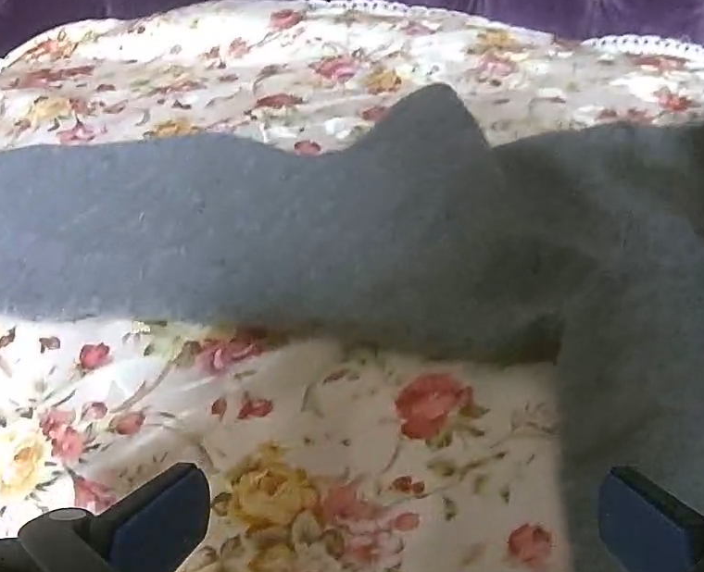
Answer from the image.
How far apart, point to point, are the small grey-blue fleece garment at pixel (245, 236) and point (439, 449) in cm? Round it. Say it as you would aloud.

ten centimetres

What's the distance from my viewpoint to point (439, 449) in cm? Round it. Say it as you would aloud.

eighteen centimetres

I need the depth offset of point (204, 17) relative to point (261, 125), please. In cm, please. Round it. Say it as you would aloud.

ten centimetres

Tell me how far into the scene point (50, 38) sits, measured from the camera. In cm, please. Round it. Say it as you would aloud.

forty-four centimetres

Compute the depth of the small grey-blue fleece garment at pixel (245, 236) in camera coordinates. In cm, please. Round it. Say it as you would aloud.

twenty-four centimetres

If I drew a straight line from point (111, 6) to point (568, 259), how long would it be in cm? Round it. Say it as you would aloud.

forty-one centimetres

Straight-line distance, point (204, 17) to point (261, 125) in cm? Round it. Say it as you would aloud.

fifteen centimetres

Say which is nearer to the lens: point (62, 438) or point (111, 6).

point (62, 438)

